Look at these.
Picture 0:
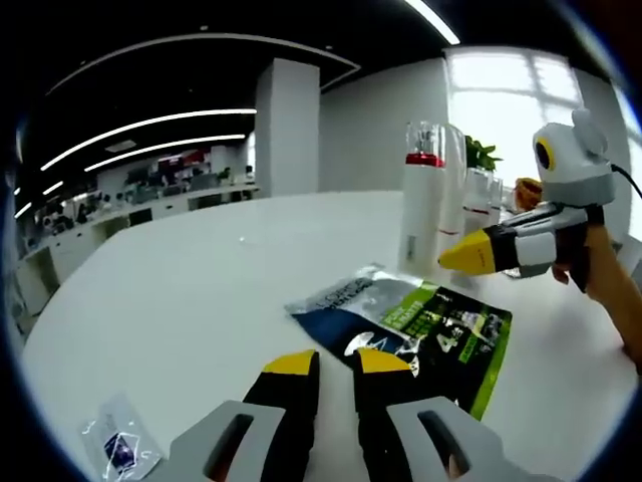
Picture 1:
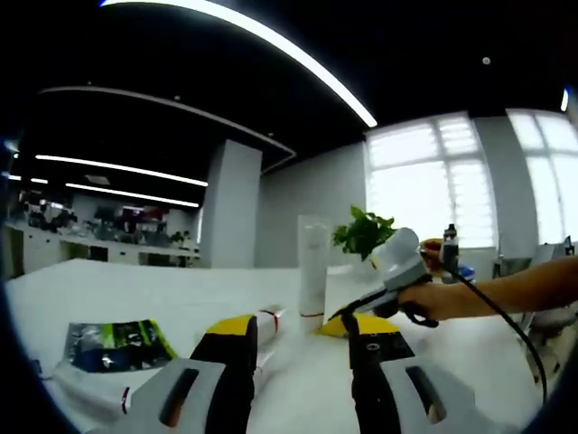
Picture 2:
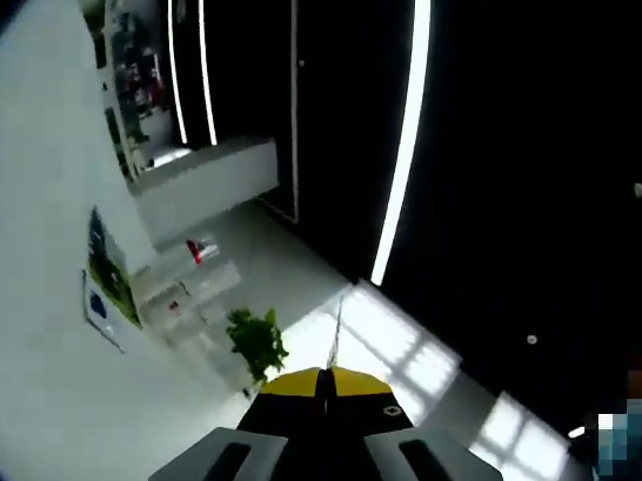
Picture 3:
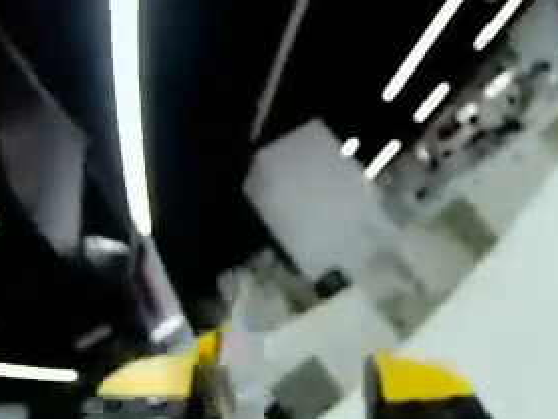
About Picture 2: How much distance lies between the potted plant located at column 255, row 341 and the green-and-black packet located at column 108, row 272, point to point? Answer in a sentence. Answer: The direct distance between the potted plant located at column 255, row 341 and the green-and-black packet located at column 108, row 272 works out to 85.7 cm.
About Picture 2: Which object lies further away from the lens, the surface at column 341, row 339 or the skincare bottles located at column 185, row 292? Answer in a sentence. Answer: Seen from the camera, of the surface at column 341, row 339 and the skincare bottles located at column 185, row 292 the further one is the surface at column 341, row 339.
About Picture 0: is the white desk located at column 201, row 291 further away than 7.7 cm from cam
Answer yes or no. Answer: yes
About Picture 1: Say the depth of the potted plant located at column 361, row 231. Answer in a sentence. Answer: The camera sees the potted plant located at column 361, row 231 at a depth of 89.8 cm.
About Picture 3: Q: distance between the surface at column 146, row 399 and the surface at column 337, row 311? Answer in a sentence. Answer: A straight line from the surface at column 146, row 399 to the surface at column 337, row 311 would be 201.2 cm long.
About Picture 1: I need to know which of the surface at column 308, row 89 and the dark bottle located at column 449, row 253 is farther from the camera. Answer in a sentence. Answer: Comparing how far the surface at column 308, row 89 and the dark bottle located at column 449, row 253 are from the camera, the farther is the surface at column 308, row 89.
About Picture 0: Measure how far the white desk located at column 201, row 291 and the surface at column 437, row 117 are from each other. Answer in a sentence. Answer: The distance of the white desk located at column 201, row 291 from the surface at column 437, row 117 is about 267.7 cm.
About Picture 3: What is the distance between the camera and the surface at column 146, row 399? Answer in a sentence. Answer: Seen from the camera, the surface at column 146, row 399 lies at a depth of 8.7 cm.
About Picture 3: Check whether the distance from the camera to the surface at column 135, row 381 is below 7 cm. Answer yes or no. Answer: no
